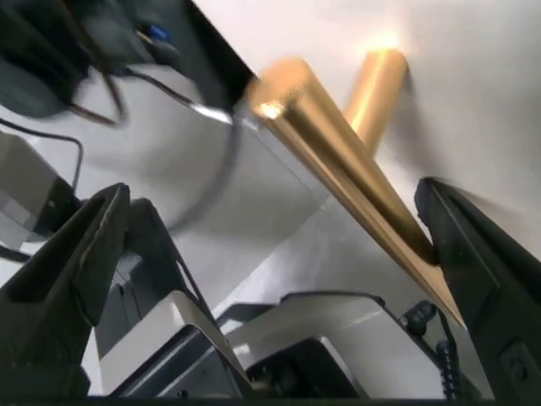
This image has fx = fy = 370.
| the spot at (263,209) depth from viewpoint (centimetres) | 82 |
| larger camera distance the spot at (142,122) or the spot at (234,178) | spot at (234,178) |
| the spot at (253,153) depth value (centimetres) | 72 |
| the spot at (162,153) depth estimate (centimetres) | 65 |
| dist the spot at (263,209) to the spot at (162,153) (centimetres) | 26 |
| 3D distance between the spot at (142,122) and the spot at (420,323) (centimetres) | 61 |
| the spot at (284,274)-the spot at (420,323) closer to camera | spot at (420,323) |
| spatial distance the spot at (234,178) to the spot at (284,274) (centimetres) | 32 |
